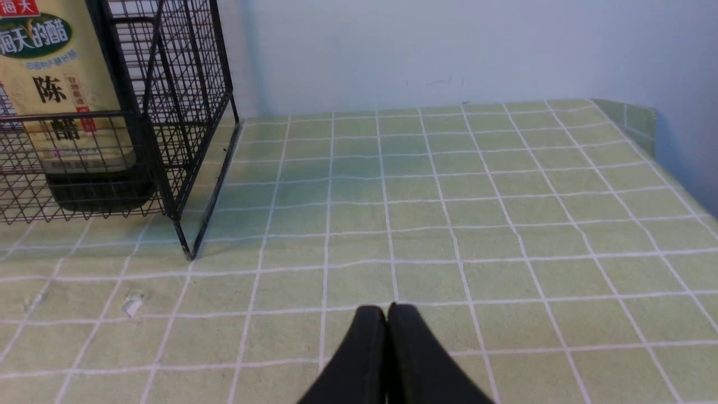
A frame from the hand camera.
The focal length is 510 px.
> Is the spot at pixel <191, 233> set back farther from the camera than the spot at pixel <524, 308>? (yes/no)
Yes.
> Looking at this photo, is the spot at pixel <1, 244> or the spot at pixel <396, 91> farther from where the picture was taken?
spot at pixel <396, 91>
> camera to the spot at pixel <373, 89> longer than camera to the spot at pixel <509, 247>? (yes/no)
Yes.
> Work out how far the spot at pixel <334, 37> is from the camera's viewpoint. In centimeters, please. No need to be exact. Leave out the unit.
54
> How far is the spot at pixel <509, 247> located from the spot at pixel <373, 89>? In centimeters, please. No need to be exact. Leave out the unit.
28
